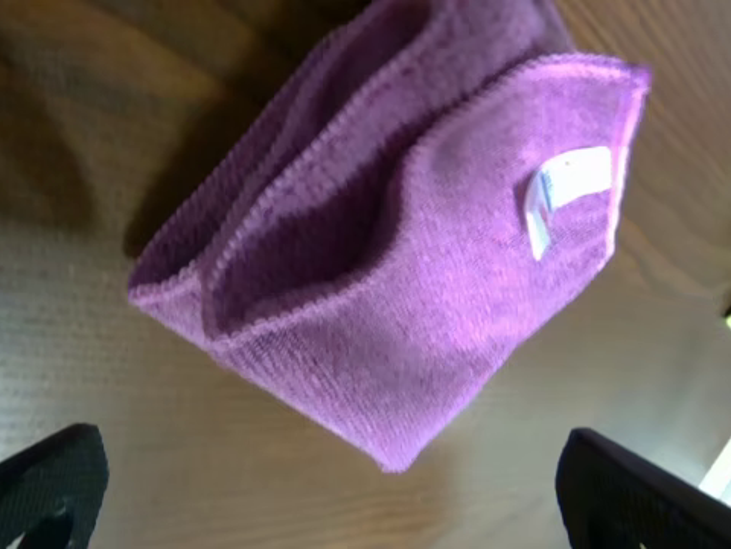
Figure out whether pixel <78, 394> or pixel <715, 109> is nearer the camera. Pixel <78, 394>.
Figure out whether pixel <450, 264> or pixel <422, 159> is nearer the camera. Pixel <422, 159>.
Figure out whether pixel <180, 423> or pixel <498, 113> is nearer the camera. Pixel <498, 113>.
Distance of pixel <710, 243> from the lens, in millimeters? About 392 millimetres.
